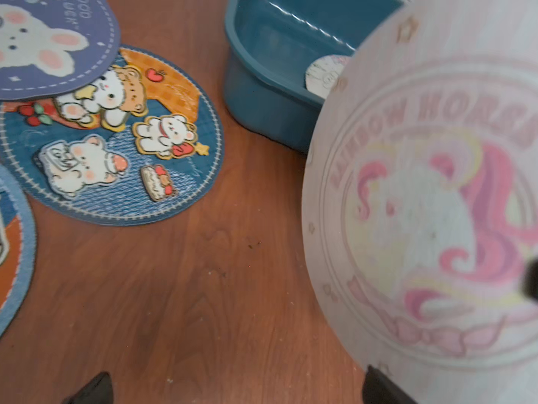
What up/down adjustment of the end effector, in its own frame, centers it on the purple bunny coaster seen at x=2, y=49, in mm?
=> Up: 119 millimeters
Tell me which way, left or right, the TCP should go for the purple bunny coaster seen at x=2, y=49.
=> Left
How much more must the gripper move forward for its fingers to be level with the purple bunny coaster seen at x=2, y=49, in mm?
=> Around 186 millimeters
